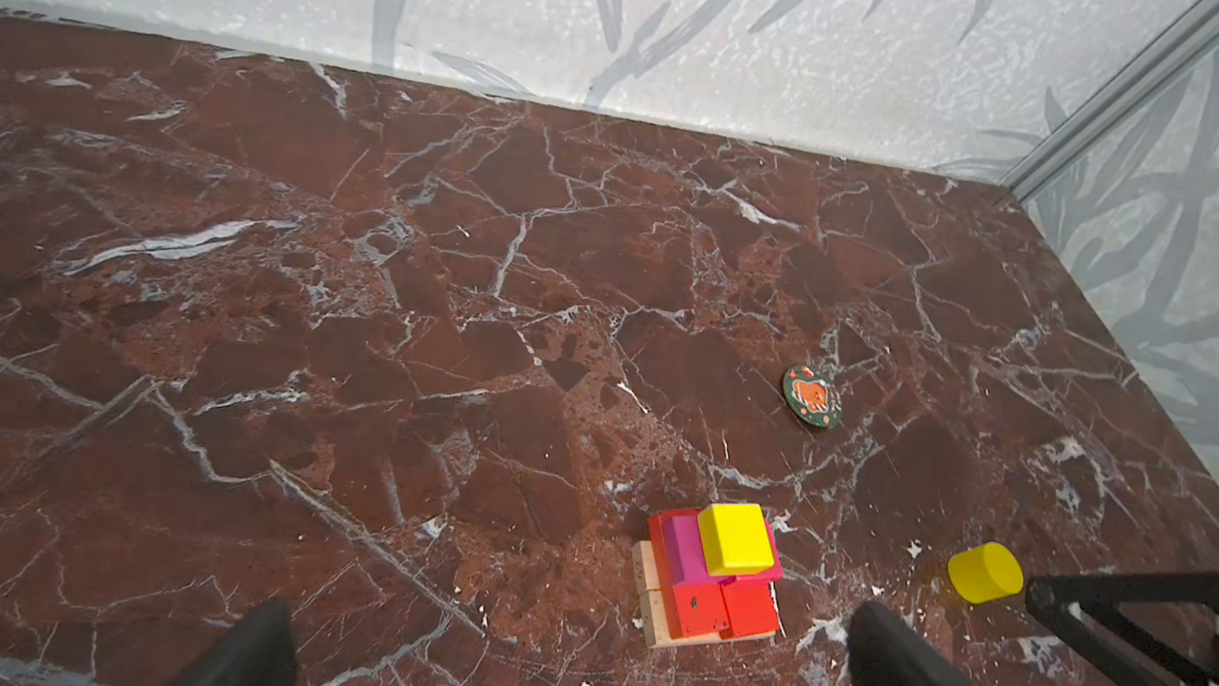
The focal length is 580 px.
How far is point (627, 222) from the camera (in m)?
0.497
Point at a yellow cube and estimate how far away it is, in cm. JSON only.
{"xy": [728, 523], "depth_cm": 30.2}
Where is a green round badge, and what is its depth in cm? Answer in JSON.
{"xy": [809, 390], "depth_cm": 44.8}
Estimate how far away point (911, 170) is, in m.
0.699
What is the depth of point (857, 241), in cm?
58.8
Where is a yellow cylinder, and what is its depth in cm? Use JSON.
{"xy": [988, 578], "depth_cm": 38.1}
